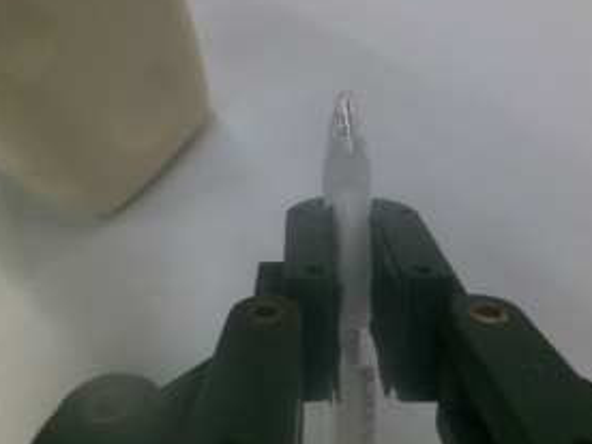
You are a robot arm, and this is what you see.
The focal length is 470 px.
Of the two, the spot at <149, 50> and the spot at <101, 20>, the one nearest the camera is the spot at <101, 20>.
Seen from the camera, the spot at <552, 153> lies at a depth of 194 mm.
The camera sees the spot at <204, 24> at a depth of 241 mm.
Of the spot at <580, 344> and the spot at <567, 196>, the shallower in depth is the spot at <580, 344>.
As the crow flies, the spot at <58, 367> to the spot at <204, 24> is 175 mm.
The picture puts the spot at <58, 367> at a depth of 162 mm.
